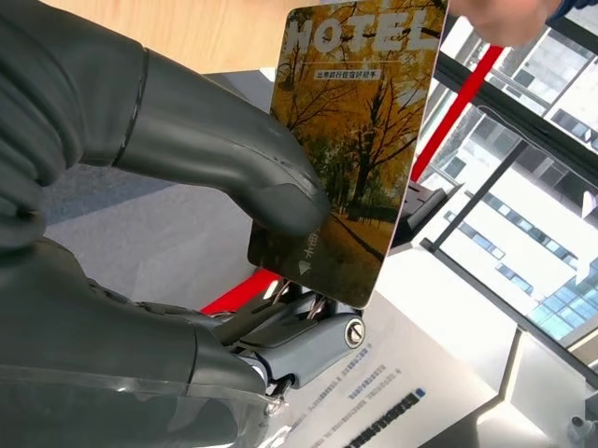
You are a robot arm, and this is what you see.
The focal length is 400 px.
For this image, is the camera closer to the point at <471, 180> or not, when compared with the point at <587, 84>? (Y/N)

N

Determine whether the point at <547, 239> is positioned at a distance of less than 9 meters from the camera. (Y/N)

Y

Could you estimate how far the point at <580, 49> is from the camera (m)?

3.23 meters

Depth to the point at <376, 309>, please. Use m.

3.49 meters

